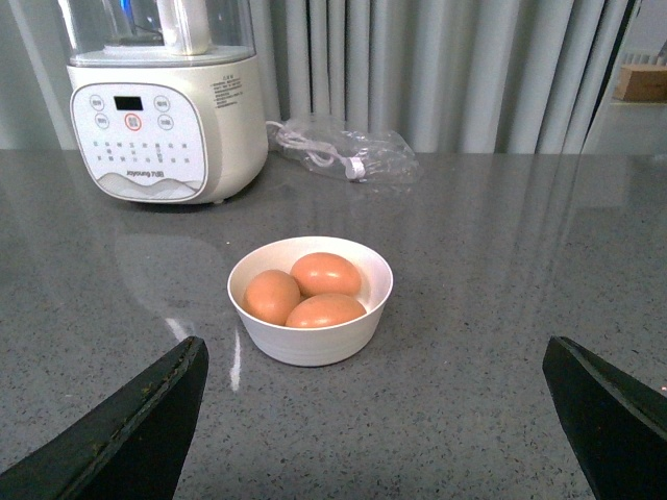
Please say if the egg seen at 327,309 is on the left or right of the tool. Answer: Left
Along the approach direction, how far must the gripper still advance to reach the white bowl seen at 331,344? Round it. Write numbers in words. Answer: Thirteen centimetres
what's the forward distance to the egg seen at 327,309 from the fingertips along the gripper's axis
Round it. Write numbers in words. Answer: Fifteen centimetres
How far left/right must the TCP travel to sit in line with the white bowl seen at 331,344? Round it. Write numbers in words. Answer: One centimetre to the left
